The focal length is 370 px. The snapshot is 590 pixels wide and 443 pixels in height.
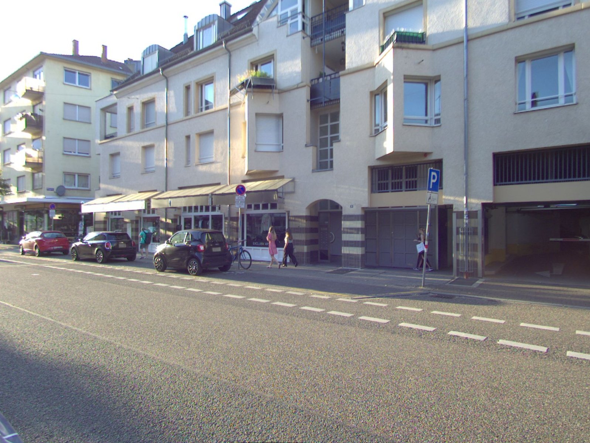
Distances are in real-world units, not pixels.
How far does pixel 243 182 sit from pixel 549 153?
11869 millimetres

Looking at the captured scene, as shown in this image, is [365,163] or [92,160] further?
[92,160]

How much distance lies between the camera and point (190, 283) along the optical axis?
1062 centimetres

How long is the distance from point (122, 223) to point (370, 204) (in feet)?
59.5

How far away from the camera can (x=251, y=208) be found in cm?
1725

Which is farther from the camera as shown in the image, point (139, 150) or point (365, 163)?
point (139, 150)

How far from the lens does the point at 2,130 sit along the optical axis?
122 ft

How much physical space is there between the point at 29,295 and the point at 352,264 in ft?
33.7

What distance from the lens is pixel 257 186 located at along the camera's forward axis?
16.2 meters

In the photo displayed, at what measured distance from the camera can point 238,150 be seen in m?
17.6

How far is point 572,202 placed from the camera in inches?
429

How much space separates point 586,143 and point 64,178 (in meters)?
36.1

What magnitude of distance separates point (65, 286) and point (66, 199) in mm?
27184

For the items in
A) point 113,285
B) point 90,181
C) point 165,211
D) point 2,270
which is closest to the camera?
point 113,285

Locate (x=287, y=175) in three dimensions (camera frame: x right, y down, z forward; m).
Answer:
(-0.32, -1.93, 15.96)

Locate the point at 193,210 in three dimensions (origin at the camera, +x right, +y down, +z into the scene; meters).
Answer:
(-5.60, -0.60, 19.86)

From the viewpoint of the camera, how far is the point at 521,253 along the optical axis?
19.6m

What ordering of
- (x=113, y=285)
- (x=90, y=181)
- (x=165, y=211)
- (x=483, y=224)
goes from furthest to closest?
(x=90, y=181)
(x=165, y=211)
(x=483, y=224)
(x=113, y=285)

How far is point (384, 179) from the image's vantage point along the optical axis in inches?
654

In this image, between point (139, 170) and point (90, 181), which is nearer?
point (139, 170)

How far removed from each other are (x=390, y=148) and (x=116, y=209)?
16710 mm

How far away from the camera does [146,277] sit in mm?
11923

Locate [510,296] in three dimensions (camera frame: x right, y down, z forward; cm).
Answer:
(504, 171, 896)
